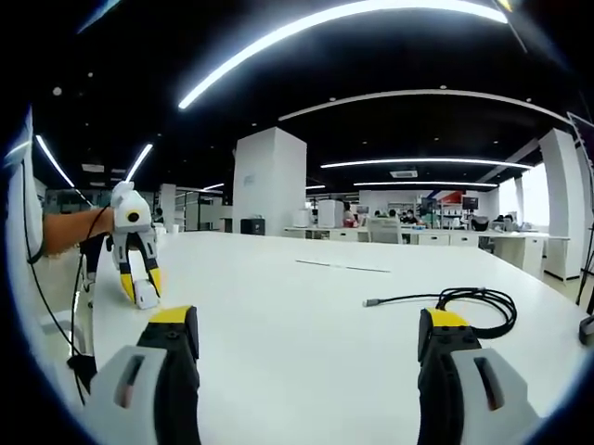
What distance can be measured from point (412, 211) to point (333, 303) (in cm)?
549.2

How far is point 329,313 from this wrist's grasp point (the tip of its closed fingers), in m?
0.161

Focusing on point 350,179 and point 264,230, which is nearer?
point 264,230

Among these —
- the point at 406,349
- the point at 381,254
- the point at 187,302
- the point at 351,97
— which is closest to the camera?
the point at 406,349

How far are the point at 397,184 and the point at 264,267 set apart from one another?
5363 millimetres

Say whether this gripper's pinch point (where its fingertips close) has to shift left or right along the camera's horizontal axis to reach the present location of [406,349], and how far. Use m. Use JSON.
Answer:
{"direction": "right", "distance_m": 0.096}

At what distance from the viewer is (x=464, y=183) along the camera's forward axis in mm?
4364

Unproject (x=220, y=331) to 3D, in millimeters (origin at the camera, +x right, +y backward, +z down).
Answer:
(-109, -201, 130)

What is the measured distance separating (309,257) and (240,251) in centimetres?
30.8

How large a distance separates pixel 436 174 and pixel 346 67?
14.197 feet

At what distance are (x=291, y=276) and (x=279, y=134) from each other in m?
3.454

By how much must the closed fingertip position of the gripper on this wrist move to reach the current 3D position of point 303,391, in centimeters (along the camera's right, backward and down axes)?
(-1.5, 1.1, 7.9)

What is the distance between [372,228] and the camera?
7.079 ft

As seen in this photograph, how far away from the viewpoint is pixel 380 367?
0.142 m

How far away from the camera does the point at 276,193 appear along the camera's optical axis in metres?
3.314

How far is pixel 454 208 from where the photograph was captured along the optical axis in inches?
181.20

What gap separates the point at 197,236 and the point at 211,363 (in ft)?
4.752

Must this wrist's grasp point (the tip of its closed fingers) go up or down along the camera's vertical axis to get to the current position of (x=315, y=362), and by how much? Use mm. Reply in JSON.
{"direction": "down", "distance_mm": 77}

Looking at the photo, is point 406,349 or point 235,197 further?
point 235,197

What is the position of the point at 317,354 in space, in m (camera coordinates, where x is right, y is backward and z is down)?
(0.010, -0.171, 0.132)

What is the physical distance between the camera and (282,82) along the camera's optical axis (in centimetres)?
215.8

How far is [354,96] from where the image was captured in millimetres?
2347

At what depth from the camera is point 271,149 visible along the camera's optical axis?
3269 mm

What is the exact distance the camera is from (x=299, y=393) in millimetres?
115

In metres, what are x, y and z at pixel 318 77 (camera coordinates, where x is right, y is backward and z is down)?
(0.144, -2.060, -1.992)

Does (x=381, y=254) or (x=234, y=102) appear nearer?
(x=381, y=254)

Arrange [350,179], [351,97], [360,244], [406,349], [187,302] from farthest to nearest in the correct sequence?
1. [350,179]
2. [351,97]
3. [360,244]
4. [187,302]
5. [406,349]
